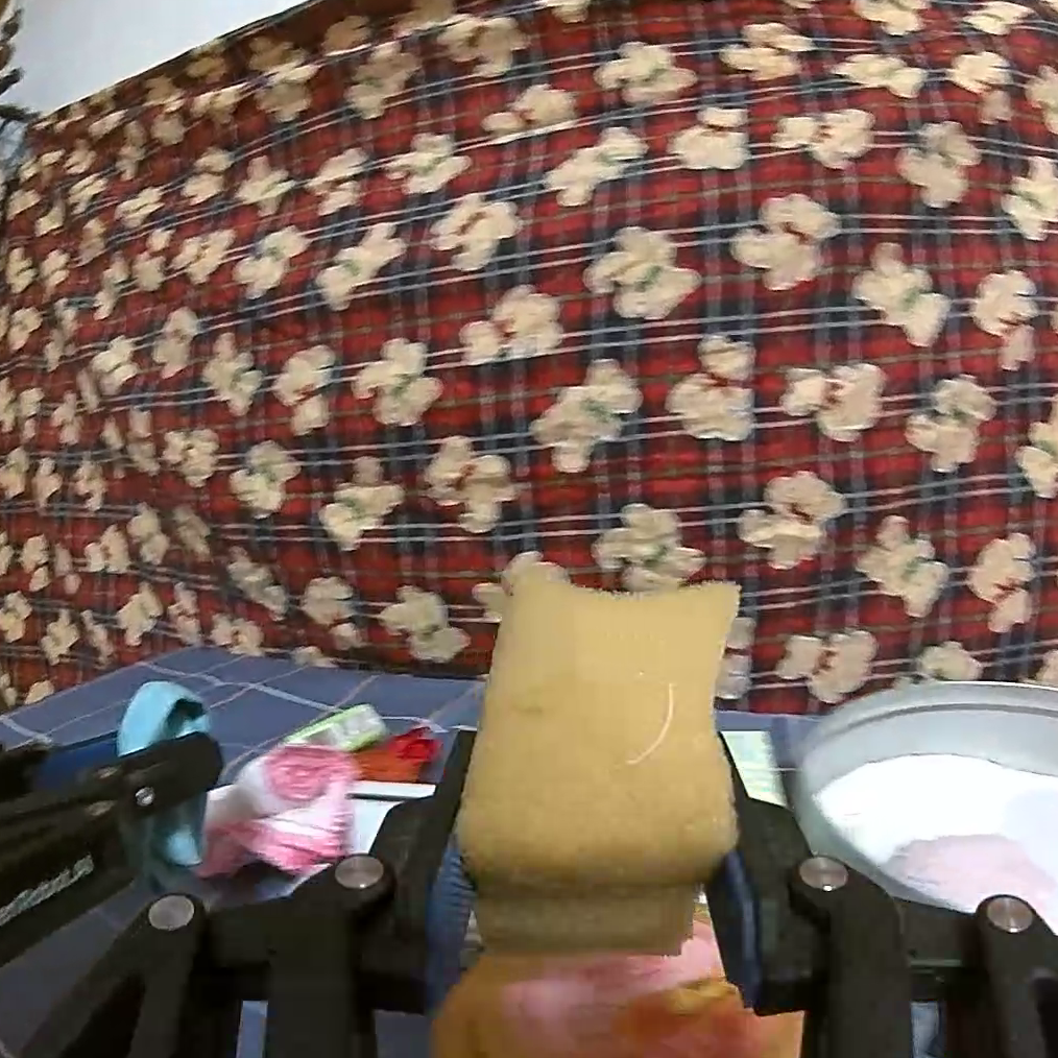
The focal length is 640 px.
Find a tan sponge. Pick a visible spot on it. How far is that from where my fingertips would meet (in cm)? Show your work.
Where the fingertips would meet: pixel (589, 761), depth ≈ 12.9 cm
Tan sponge: pixel (597, 804), depth ≈ 8.4 cm
Ahead = object depth − fingertip depth = 8.4 − 12.9 = -4.5 cm
Right of the fingertips ≈ 0.1 cm
Down from the fingertips ≈ -0.6 cm
Distance = √(ahead² + right² + down²) = √((-4.5)² + 0.1² + (-0.6)²) = 4.5 cm
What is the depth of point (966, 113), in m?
0.337
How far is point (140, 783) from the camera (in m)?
0.137
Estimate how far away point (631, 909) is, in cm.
9.6
